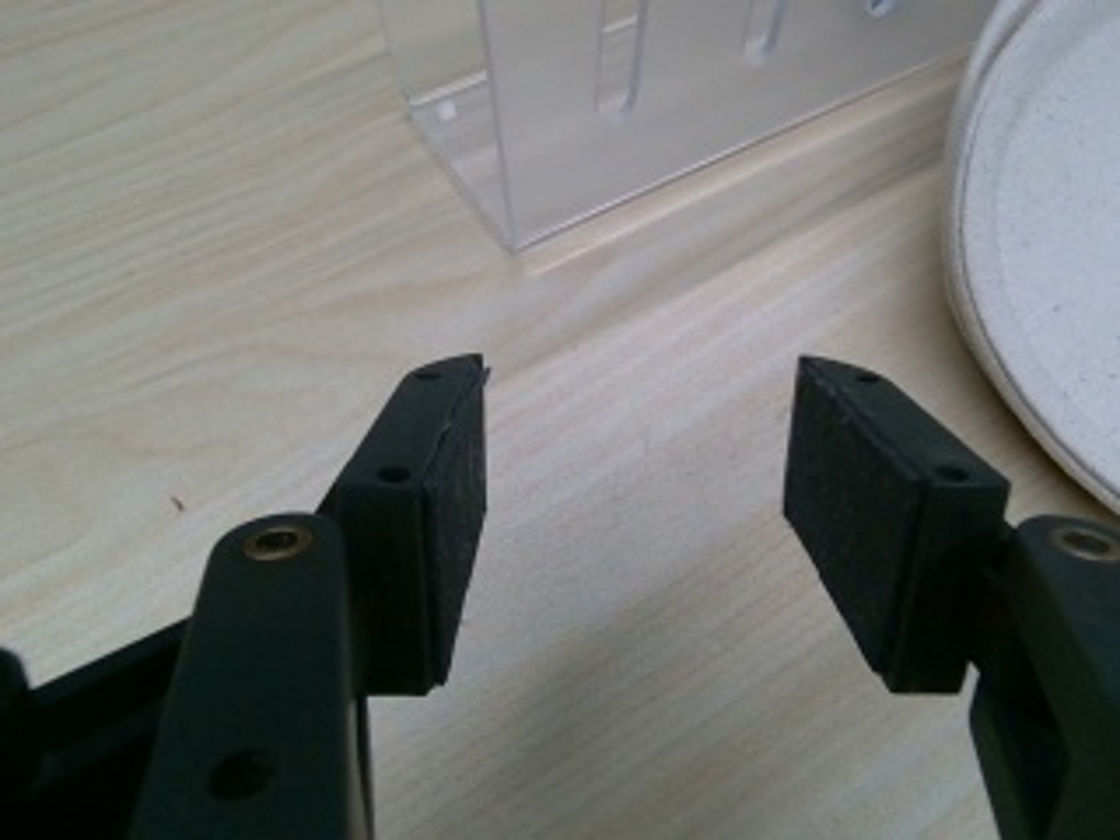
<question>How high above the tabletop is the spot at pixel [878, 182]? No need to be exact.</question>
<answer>0cm</answer>
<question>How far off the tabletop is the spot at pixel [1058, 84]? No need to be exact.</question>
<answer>3cm</answer>
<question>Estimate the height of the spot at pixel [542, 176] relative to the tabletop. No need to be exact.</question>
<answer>2cm</answer>
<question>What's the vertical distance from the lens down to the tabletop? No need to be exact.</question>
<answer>13cm</answer>
